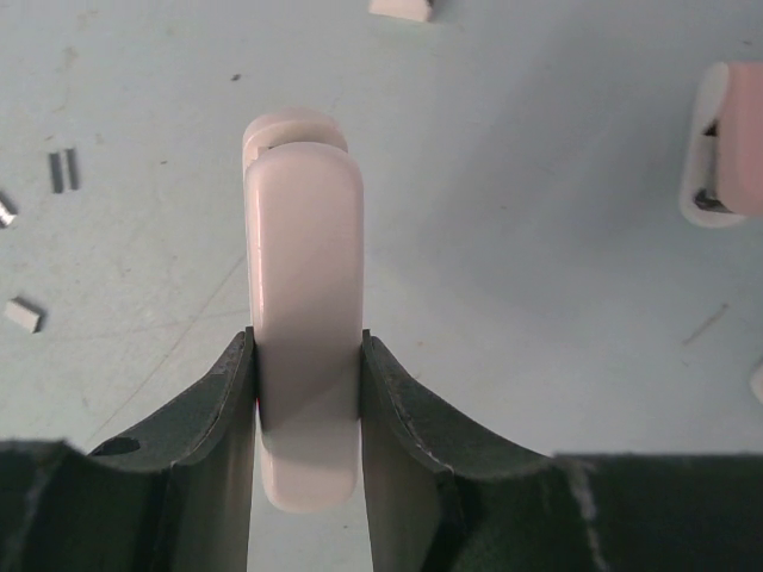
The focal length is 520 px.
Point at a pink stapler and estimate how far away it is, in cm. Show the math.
Position in the image: (749, 148)
Edges: (745, 63), (745, 217)
Size in the image = 217 - 63 = 154 px
True size ~ 6.2 cm
Depth = focal length * true size / size in the image = 520 * 6.2 / 154 = 20.9 cm
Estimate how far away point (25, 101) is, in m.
0.327
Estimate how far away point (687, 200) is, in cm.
22.8
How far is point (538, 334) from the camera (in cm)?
24.9
